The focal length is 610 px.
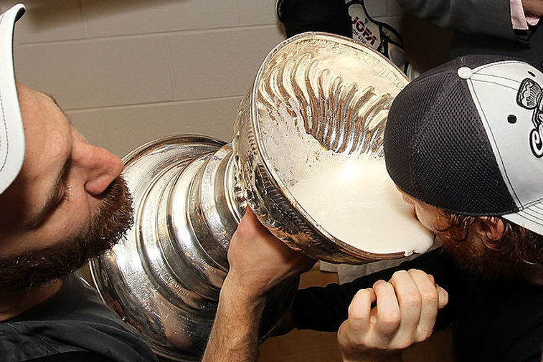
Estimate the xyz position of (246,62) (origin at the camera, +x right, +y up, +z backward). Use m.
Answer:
(-0.08, 0.37, -1.89)

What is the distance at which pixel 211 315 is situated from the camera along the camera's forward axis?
1.01 metres

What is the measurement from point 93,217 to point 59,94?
4.03ft

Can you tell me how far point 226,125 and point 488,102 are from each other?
131 cm

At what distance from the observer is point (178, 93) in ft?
6.27

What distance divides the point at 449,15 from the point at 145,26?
962 millimetres

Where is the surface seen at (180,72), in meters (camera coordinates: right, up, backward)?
(-0.28, 0.34, -1.88)

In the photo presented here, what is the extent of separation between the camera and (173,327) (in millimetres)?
974

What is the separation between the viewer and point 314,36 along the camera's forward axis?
797mm

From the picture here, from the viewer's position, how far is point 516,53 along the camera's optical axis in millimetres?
1173

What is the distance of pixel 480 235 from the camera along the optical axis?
0.82m

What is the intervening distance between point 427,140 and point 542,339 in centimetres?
33

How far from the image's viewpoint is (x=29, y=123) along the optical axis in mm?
660

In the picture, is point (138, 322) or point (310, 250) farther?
point (138, 322)

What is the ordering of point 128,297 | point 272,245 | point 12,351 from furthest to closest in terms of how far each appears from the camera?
point 128,297
point 272,245
point 12,351

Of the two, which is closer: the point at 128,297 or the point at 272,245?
the point at 272,245

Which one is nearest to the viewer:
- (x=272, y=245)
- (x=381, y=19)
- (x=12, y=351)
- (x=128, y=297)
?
(x=12, y=351)

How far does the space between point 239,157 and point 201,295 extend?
1.08ft

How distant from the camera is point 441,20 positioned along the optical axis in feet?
3.95

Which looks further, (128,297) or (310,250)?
(128,297)

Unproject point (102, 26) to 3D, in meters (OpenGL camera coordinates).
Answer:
(-0.51, 0.46, -1.79)

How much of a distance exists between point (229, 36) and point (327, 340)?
0.92m

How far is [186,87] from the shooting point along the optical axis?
190 centimetres
